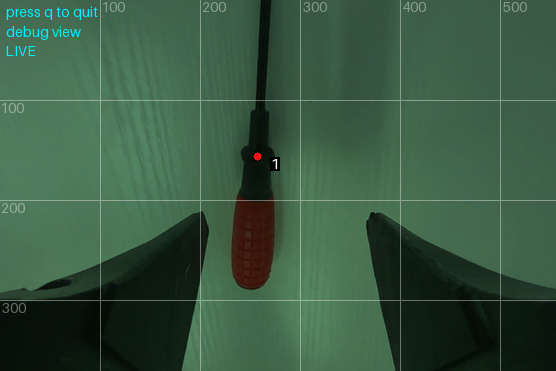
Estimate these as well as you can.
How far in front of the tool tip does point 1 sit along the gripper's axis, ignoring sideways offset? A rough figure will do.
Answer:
4 cm.
